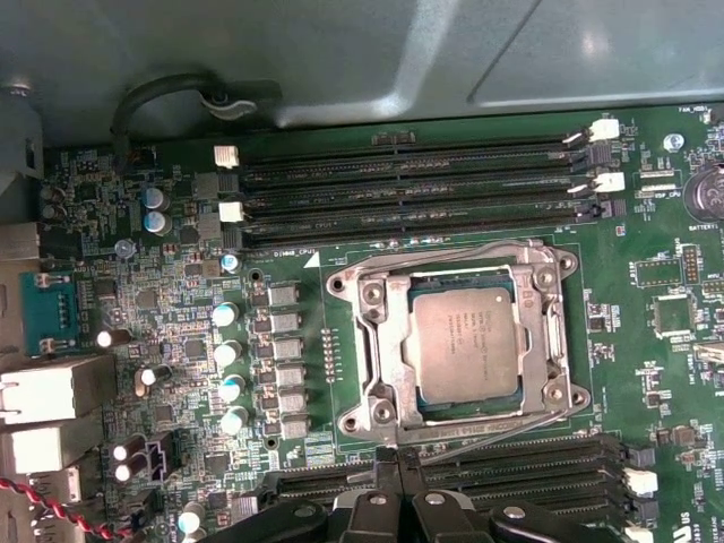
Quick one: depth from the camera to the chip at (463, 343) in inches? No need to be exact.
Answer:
7 in.
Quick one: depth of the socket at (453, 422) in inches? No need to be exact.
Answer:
7 in.
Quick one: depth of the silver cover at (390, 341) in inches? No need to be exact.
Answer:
7 in.
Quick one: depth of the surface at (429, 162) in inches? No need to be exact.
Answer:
7 in.
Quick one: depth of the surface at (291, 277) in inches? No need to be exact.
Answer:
7 in.
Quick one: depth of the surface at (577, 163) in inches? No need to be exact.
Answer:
7 in.
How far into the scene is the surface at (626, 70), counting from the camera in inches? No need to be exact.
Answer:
6 in.
